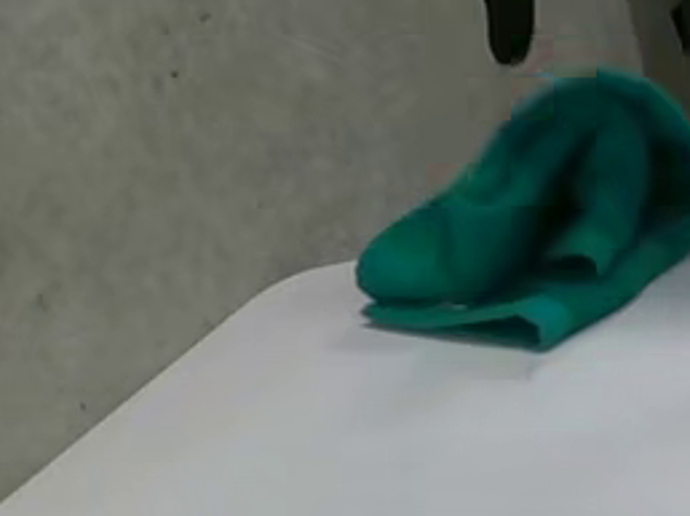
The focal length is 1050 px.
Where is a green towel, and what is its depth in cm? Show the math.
Location: (595, 188)
Endpoints: (441, 330), (681, 112)
Size in pixels = sqrt((681 - 441)**2 + (330 - 112)**2) = 324 px
Actual size ~ 19.5 cm
Depth = focal length * actual size / size in pixels = 1050 * 19.5 / 324 = 63.2 cm
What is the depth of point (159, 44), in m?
0.94
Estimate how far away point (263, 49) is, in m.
1.03
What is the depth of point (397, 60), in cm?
118.0
